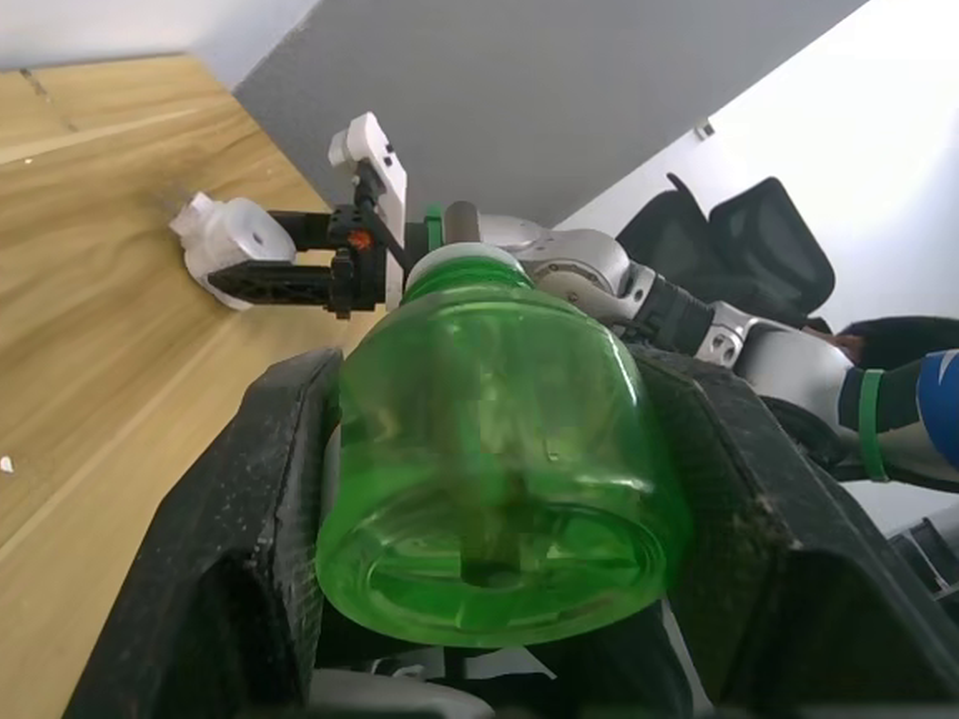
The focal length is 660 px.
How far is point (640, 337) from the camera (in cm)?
37.0
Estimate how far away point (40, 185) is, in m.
0.348
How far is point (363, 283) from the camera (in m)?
0.378
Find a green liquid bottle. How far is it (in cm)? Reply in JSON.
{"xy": [496, 437], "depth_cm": 6.6}
